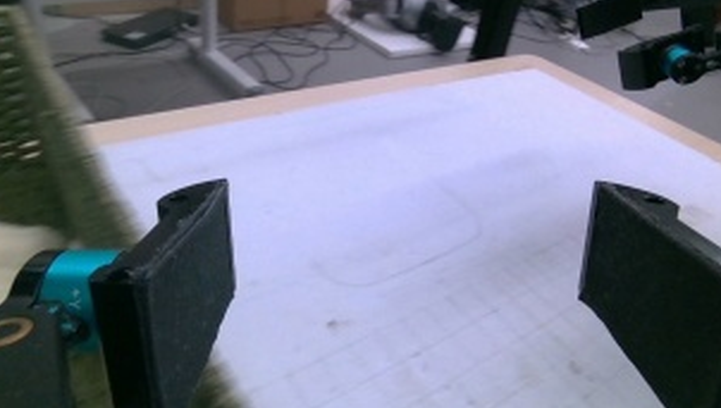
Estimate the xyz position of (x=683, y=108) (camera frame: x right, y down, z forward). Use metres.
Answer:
(1.462, -0.432, 2.320)

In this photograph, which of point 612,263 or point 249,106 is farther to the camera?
point 249,106

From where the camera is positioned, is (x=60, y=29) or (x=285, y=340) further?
(x=60, y=29)

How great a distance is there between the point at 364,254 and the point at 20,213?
22.8 centimetres

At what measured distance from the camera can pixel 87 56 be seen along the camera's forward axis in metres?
1.957

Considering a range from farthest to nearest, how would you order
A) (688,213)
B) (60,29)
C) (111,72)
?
(60,29), (111,72), (688,213)

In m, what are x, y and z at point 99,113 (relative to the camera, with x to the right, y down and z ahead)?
(-0.846, -0.294, 1.660)

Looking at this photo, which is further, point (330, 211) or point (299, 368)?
point (330, 211)

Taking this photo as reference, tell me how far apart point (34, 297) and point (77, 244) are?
0.276 m

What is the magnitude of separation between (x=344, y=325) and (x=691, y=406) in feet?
0.819

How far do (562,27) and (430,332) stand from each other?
3235mm

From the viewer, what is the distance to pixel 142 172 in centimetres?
40.3

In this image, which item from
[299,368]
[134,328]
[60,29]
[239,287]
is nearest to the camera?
[134,328]

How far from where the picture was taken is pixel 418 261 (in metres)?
0.368

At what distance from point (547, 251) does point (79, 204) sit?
1.041 ft

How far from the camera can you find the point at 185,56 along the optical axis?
209.5cm

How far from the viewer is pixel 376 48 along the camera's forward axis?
94.58 inches

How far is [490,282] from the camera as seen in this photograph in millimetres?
361

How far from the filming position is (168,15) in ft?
7.492

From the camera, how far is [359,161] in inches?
18.17

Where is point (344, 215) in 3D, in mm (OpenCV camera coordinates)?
(-12, 9, 397)

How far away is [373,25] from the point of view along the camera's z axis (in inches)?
101.76

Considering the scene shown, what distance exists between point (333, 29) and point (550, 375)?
2466 millimetres
